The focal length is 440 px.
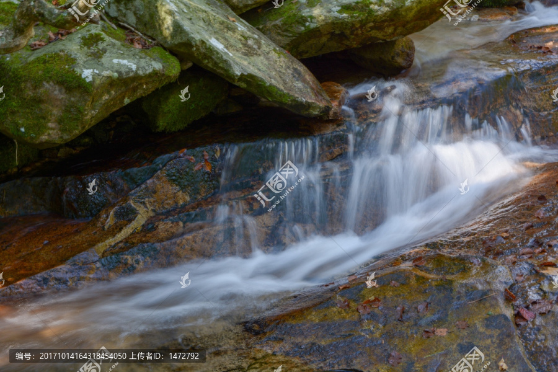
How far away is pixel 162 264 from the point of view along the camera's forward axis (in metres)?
5.67

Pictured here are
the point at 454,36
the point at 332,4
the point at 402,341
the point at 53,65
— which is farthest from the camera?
the point at 454,36

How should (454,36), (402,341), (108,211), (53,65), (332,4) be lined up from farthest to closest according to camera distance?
(454,36)
(332,4)
(108,211)
(53,65)
(402,341)

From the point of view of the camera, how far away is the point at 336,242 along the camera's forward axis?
6395 mm

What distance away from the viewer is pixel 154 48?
18.7 feet

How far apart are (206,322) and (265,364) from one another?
1053mm

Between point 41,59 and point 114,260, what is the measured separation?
252 centimetres

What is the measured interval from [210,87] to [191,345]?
3.96m

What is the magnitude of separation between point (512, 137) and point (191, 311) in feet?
21.7

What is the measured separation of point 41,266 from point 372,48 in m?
6.68

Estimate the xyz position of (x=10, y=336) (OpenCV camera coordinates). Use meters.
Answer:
(-2.66, 1.49, 4.33)

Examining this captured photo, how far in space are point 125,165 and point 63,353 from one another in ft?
9.40

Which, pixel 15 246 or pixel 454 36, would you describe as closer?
pixel 15 246

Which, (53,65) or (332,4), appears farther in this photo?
(332,4)

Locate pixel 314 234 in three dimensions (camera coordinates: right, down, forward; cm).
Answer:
(52, 71, 646)

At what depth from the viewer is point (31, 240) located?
18.8 ft

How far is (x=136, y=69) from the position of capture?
5281 mm

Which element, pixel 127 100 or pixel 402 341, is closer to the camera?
pixel 402 341

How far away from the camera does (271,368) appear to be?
385 cm

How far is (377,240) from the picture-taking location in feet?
21.0

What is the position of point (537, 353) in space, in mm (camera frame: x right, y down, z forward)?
(2311, 1495, 3920)

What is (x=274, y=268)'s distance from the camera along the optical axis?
5906mm

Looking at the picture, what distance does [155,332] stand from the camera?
452 centimetres
